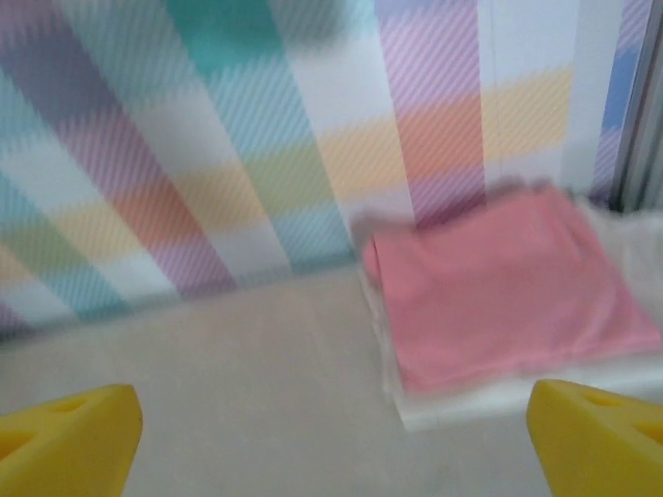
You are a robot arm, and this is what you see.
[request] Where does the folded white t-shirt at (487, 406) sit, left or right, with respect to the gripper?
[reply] Right.
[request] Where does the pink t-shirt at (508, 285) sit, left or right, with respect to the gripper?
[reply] Right.
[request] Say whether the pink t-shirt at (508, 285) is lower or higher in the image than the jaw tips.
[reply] Higher.
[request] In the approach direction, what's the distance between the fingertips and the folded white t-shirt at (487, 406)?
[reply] About 18.7 centimeters.
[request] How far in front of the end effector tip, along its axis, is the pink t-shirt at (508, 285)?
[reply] About 26.5 centimeters.
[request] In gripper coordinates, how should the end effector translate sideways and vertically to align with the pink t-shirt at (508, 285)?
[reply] Right 17.0 centimeters and down 12.8 centimeters.
